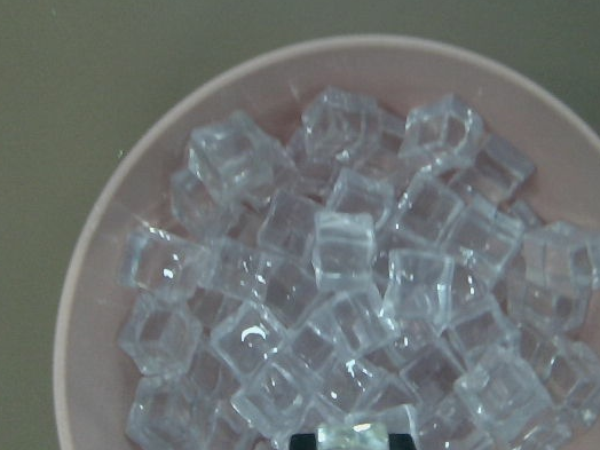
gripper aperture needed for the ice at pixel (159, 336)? I'd say 27 millimeters.
